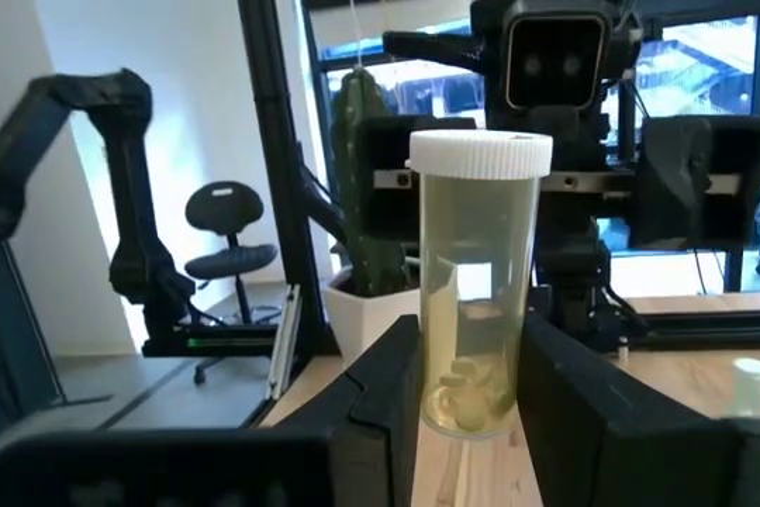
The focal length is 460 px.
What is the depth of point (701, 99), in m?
3.137
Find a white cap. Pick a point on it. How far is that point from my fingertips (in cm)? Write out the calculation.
Where the fingertips would meet: at (469, 331), depth ≈ 10.9 cm
White cap: at (455, 154), depth ≈ 8.0 cm
Forward = object depth - fingertip depth = 8.0 - 10.9 = -2.9 cm
Right of the fingertips ≈ -0.5 cm
Down from the fingertips ≈ -3.6 cm
Distance = sqrt(forward^2 + right^2 + down^2) = sqrt((-2.9)^2 + (-0.5)^2 + (-3.6)^2) = 4.6 cm
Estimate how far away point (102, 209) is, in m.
2.557
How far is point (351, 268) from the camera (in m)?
0.532
